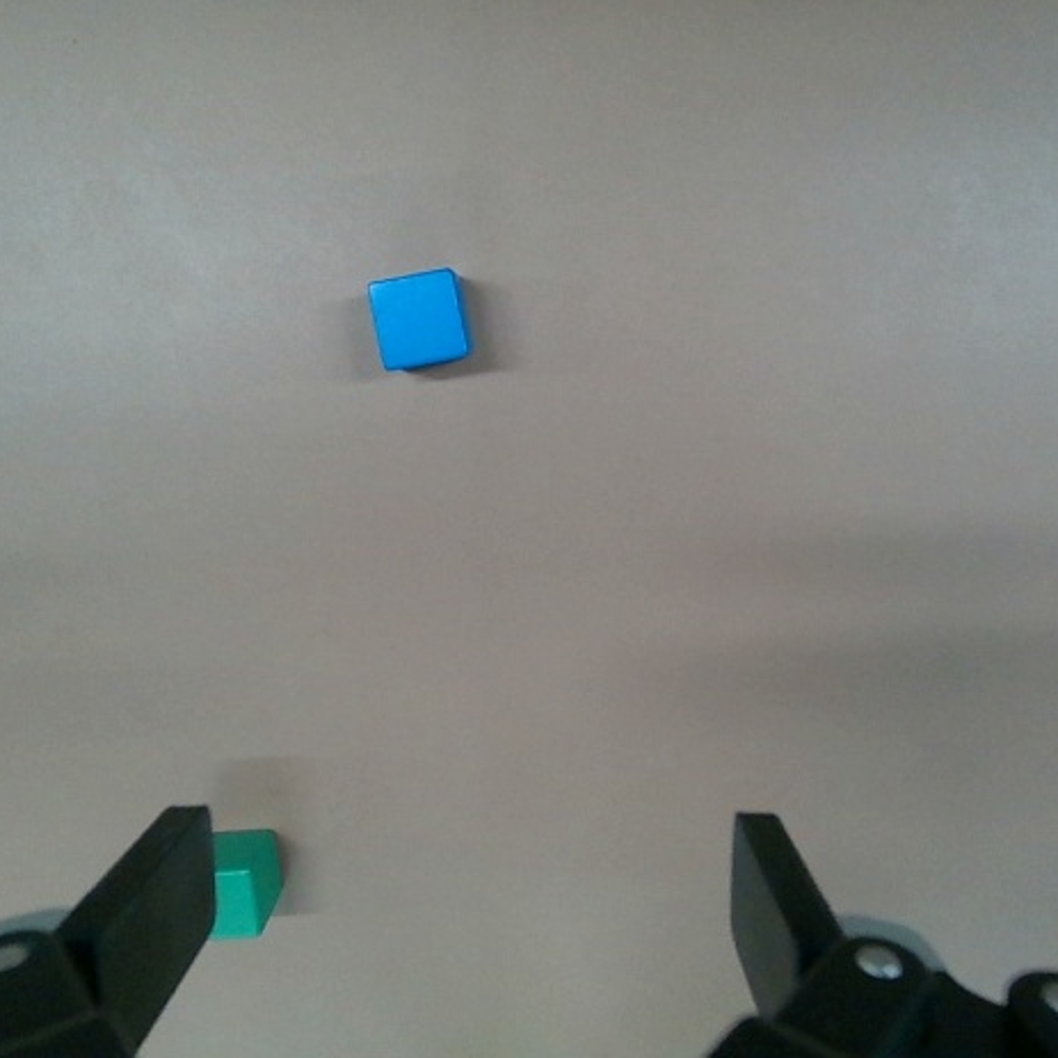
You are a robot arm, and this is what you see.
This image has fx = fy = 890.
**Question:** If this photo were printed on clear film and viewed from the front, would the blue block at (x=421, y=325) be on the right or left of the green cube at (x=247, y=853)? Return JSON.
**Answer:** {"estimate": "right"}

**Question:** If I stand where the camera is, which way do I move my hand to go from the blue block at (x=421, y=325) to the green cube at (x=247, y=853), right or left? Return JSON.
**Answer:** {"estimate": "left"}

